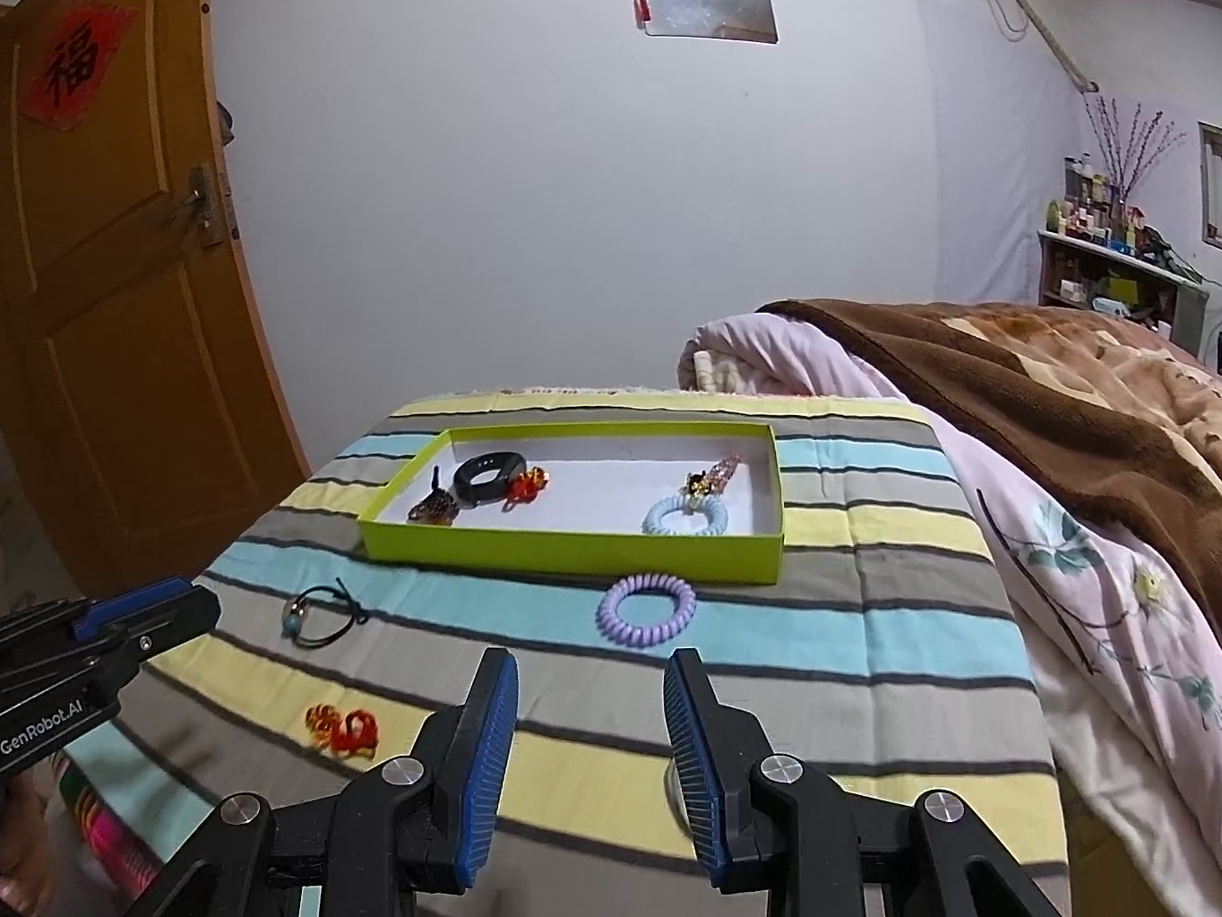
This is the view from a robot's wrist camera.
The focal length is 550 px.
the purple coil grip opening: 5.4 centimetres.
